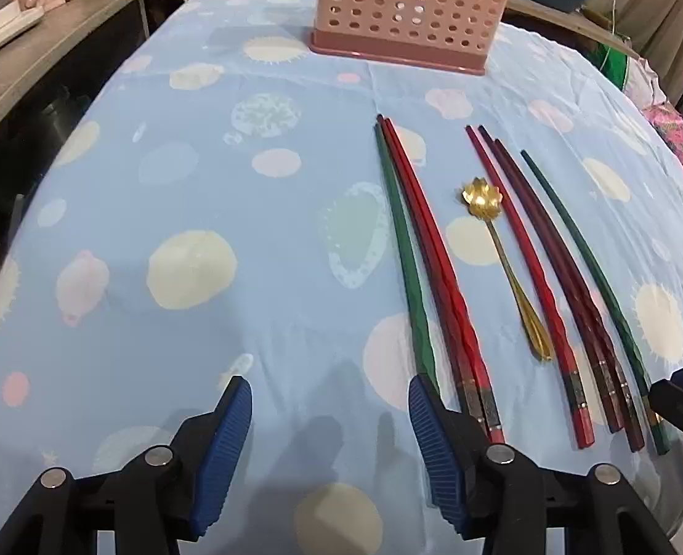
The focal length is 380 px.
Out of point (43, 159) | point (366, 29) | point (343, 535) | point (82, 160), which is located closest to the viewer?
point (343, 535)

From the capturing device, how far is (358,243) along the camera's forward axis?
198mm

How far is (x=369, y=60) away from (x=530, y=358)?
0.297 m

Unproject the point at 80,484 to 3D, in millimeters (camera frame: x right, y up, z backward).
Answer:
(-59, -47, -62)

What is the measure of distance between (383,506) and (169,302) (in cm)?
13.2

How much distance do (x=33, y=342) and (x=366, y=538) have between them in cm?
18.3

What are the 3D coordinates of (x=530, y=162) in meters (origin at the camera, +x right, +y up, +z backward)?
(0.145, 0.088, -0.255)

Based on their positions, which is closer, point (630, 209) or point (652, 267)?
point (652, 267)

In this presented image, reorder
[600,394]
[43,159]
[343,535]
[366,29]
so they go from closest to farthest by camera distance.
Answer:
[343,535], [600,394], [366,29], [43,159]

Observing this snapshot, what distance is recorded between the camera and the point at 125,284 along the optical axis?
6.66 inches

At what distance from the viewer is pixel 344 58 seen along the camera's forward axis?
0.316 metres

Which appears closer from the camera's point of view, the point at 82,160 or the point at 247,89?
the point at 82,160

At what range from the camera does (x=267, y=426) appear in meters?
0.143

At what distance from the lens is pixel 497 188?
233 millimetres

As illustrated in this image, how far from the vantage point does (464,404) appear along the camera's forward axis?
0.505 feet

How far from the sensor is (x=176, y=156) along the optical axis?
222 millimetres

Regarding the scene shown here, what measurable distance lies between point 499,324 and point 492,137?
16.4 centimetres

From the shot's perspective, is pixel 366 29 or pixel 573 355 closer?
pixel 573 355

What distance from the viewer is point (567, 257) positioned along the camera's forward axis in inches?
8.17

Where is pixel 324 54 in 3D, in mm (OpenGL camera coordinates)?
(-15, 213, -316)

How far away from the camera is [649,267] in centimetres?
21.7

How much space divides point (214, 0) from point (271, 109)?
0.343m

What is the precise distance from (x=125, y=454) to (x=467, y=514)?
13.5 centimetres
